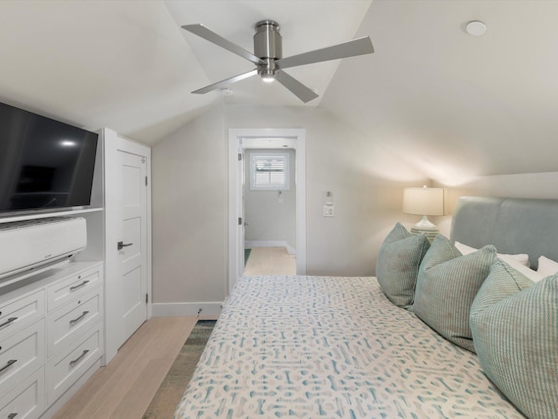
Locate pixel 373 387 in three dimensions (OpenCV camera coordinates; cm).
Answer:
(37, 69, 104)

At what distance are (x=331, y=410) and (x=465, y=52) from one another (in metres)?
1.75

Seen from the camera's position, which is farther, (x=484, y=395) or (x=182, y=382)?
(x=182, y=382)

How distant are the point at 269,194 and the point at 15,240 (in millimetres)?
5201

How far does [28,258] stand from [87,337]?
35.3 inches

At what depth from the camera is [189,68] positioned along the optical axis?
7.27 ft

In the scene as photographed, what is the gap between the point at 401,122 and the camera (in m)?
2.47

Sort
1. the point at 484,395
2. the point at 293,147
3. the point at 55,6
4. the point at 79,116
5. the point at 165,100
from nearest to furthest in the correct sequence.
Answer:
the point at 484,395, the point at 55,6, the point at 79,116, the point at 165,100, the point at 293,147

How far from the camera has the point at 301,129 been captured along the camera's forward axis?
3269mm

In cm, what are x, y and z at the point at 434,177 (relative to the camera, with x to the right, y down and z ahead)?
(180, -37, 309)

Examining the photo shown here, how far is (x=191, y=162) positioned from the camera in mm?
3218

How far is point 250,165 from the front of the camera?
644 centimetres

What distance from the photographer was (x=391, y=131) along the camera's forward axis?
9.07 feet

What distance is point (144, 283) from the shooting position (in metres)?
3.12

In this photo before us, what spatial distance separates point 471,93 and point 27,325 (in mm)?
2961

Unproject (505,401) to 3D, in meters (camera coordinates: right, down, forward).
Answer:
(0.81, 0.69, 0.96)

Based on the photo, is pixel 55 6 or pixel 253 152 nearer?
pixel 55 6

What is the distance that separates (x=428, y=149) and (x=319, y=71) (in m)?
1.28

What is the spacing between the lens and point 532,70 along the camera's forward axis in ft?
4.09

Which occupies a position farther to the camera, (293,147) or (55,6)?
(293,147)

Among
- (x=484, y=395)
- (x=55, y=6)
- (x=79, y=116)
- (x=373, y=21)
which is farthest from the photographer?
(x=79, y=116)

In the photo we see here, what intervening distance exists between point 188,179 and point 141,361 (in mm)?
1900

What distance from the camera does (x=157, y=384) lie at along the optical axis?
2.11 metres
